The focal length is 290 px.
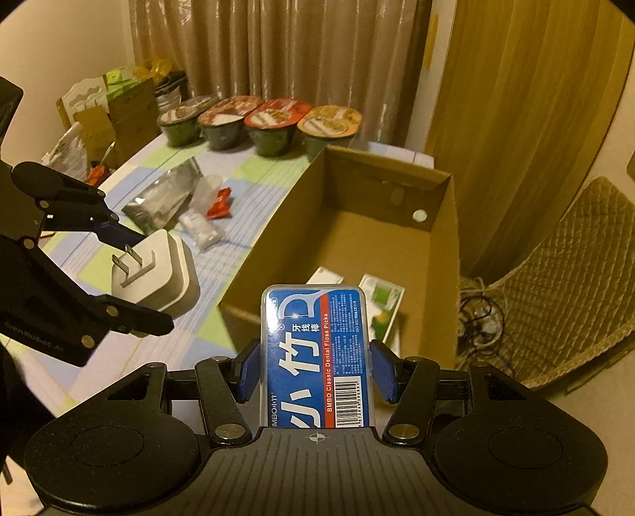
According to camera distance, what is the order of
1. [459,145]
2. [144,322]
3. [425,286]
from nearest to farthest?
[144,322] < [425,286] < [459,145]

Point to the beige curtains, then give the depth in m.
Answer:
[278,48], 1.184 m

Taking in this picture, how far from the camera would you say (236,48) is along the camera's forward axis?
1.153 meters

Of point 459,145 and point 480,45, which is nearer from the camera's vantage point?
point 480,45

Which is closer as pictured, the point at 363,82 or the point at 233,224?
the point at 233,224

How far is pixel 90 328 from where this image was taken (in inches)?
4.77

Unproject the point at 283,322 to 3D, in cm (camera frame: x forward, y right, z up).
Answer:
(12.5, -1.4, -2.0)

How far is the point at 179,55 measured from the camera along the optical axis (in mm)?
1265

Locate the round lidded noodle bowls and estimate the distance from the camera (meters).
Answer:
(330, 127), 0.565 meters

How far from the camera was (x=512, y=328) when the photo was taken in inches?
27.84

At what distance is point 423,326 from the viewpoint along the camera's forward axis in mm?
372

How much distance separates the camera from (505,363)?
65.3 centimetres

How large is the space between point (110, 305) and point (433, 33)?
1.067 metres

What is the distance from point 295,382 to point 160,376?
54 mm

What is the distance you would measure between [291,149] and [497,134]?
512 millimetres

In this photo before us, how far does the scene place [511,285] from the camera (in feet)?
2.514

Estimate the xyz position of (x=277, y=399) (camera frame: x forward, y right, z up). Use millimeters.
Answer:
(110, -15, -49)

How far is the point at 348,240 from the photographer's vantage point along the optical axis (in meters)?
0.472

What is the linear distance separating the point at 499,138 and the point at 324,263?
1.846ft

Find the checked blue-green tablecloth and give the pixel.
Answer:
[222,278]
